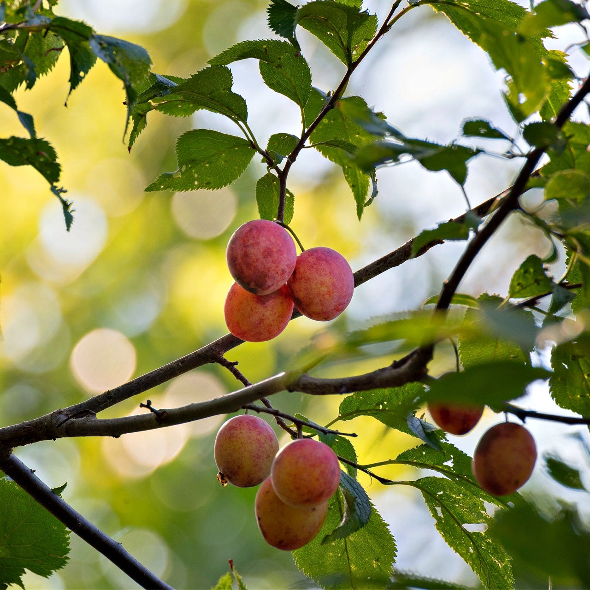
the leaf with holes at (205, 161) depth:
418 mm
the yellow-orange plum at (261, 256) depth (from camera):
363 mm
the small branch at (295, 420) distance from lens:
347 mm
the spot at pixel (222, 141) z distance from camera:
412 mm
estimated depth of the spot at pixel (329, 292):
377 mm
